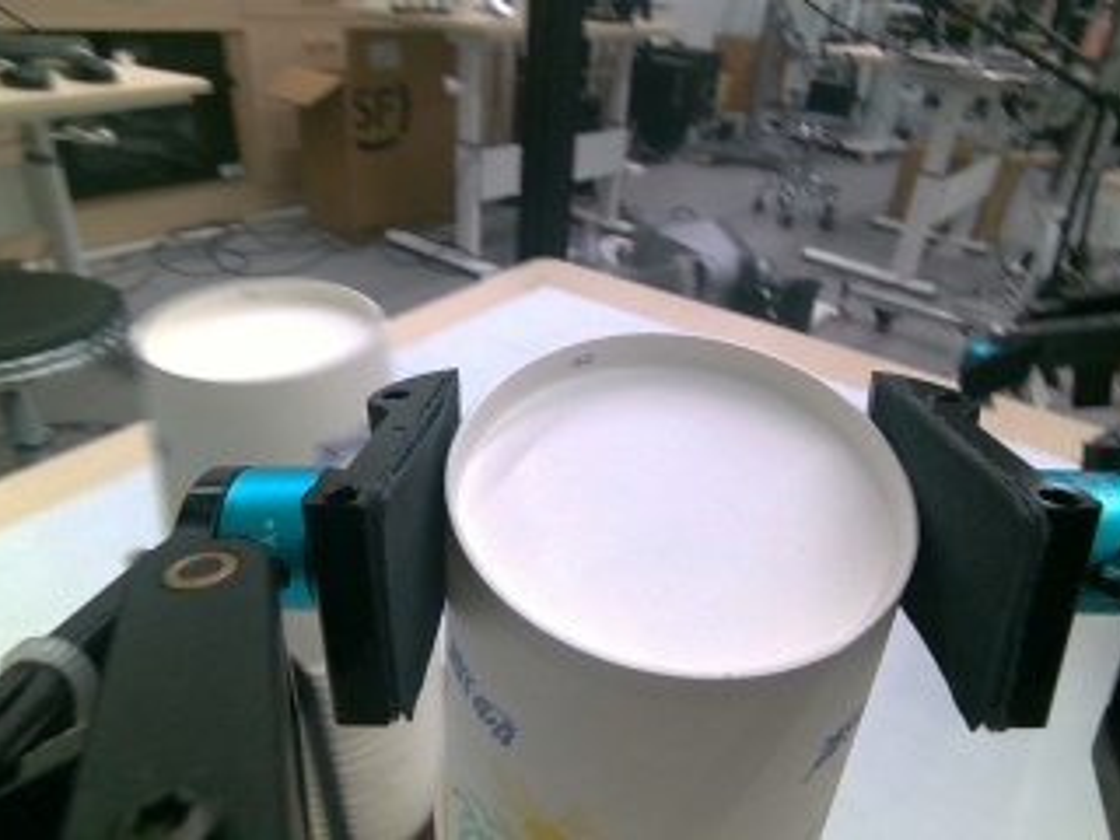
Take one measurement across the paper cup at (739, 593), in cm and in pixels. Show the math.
Physical size ≈ 4.6 cm
Opposite edges: (449, 584), (897, 598)
Size in pixels = √((897 − 449)² + (598 − 584)²) = 448 px
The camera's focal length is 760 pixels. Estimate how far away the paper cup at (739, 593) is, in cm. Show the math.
Distance = focal length × physical size ÷ size in pixels = 760 × 4.6 ÷ 448 = 7.8 cm
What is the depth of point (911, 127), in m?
4.773
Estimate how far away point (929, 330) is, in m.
2.339
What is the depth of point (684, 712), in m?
0.068
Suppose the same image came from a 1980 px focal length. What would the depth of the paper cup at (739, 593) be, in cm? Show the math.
Distance = focal length × physical size ÷ size in pixels = 1980 × 4.6 ÷ 448 = 20.3 cm
